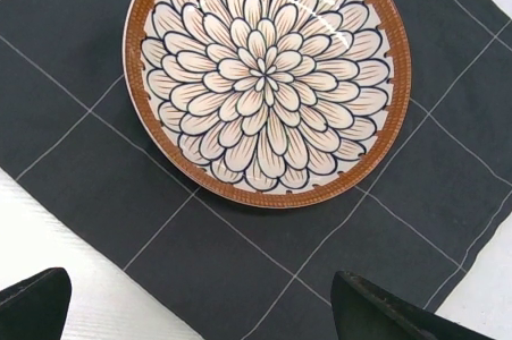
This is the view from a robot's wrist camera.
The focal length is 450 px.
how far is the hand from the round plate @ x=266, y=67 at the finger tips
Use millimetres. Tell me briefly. roughly 233 millimeters
